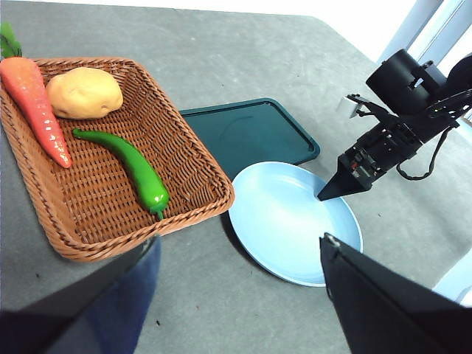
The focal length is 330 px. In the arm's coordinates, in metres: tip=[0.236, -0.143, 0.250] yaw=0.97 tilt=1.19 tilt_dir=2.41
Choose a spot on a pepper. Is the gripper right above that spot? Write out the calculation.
Pepper: at (129, 168)
Where the gripper would land: below the picture
Offset right in the picture: about -0.078 m
Offset up in the picture: about 0.218 m
Picture right, in the arm's axes = (cos(yaw), sin(yaw)) = (cos(0.97), sin(0.97)) = (0.565, 0.825)
Picture up, in the arm's axes = (-sin(yaw), cos(yaw)) = (-0.825, 0.565)
Move = offset right * picture right + offset up * picture up = -0.078 * (0.565, 0.825) + 0.218 * (-0.825, 0.565) = (-0.224, 0.059) m
Target = tip + move = (0.236, -0.143) + (-0.224, 0.059) = (0.012, -0.084) m
Length of the move = sqrt((-0.224)^2 + 0.059^2) = 0.232 m
Lined up (within 0.02 m)? 0.232 >= 0.02, so no
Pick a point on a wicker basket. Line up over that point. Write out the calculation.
Wicker basket: at (193, 158)
Where the gripper would land: below the picture
Offset right in the picture: about -0.006 m
Offset up in the picture: about 0.248 m
Picture right, in the arm's axes = (cos(yaw), sin(yaw)) = (cos(0.97), sin(0.97)) = (0.565, 0.825)
Picture up, in the arm's axes = (-sin(yaw), cos(yaw)) = (-0.825, 0.565)
Move = offset right * picture right + offset up * picture up = -0.006 * (0.565, 0.825) + 0.248 * (-0.825, 0.565) = (-0.208, 0.135) m
Target = tip + move = (0.236, -0.143) + (-0.208, 0.135) = (0.028, -0.008) m
Length of the move = sqrt((-0.208)^2 + 0.135^2) = 0.248 m
Already lined up (within 0.02 m)? 0.248 >= 0.02, so no
